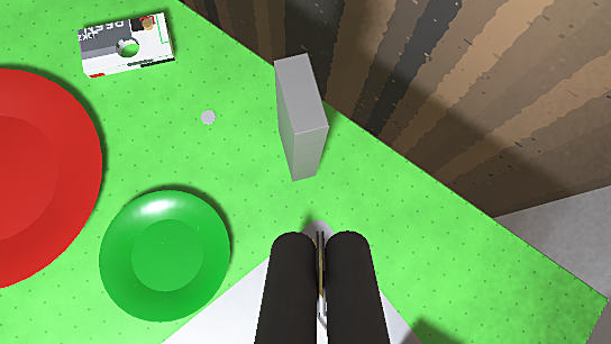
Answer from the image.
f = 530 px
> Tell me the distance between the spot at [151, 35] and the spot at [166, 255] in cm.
About 27.0 centimetres.
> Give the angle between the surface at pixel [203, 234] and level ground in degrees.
About 26 deg.
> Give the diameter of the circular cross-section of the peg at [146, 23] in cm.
About 1.2 centimetres.
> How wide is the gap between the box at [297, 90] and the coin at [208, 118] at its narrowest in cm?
About 8.0 centimetres.
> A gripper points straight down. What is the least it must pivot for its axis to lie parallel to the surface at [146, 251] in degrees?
About 90 deg.
